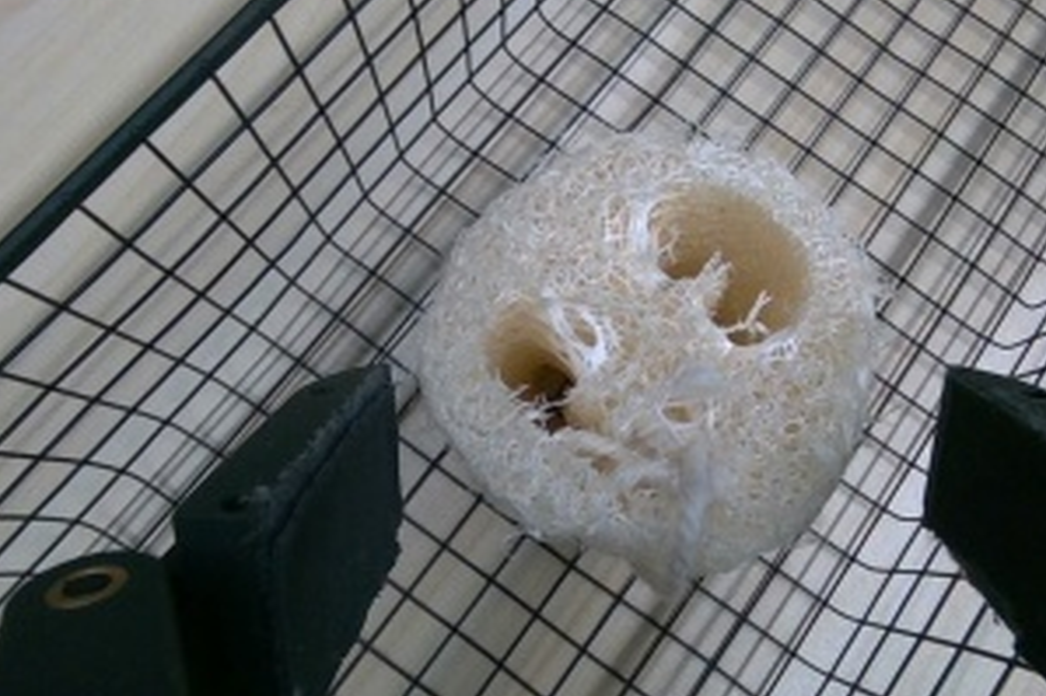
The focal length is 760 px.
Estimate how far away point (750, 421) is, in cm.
9.3
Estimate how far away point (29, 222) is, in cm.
9.9
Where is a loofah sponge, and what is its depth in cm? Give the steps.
Position in the image: (652, 348)
Endpoints: (456, 250), (853, 449)
Span in the image = √((853 − 456)² + (449 − 250)²) = 444 px
Physical span ≈ 5.8 cm
Distance from the camera = focal length × physical span / span in the image = 760 × 5.8 / 444 = 9.9 cm
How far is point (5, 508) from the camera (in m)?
0.159
